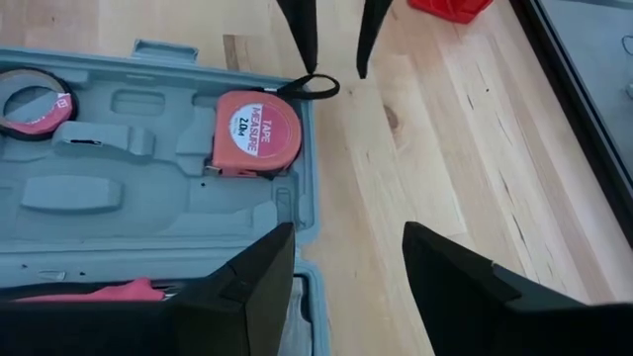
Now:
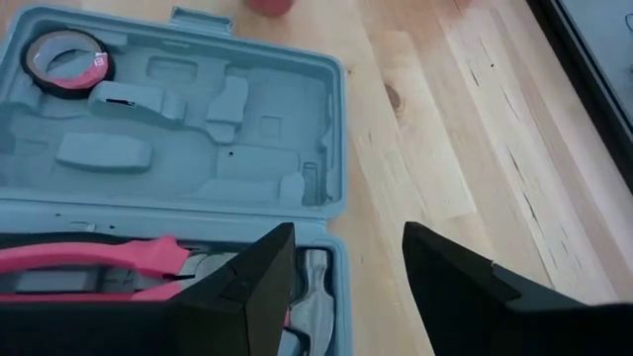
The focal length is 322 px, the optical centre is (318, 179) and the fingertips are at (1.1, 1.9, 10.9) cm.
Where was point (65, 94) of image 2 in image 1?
[27, 137]
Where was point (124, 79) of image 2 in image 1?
[89, 116]
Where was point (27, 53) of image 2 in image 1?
out of view
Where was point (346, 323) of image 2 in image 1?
[324, 349]
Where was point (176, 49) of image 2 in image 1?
[141, 82]
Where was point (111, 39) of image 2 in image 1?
[72, 76]
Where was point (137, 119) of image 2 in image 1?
[105, 156]
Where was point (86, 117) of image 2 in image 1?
[50, 158]
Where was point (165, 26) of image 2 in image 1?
[127, 60]
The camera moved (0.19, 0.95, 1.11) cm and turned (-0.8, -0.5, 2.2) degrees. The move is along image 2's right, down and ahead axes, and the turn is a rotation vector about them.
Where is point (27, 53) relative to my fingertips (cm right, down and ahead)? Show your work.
Match in image 1: out of view, so can't triangulate
Depth ~ 18.7 cm
Right of the camera ~ -17.1 cm
Down from the camera ~ -7.4 cm
From the fingertips = (right, down, depth) - fingertips = (-17.1, -7.4, 18.7) - (1.1, 1.9, 10.9) = (-18.2, -9.3, 7.8) cm
Is that point where the fingertips would close? no
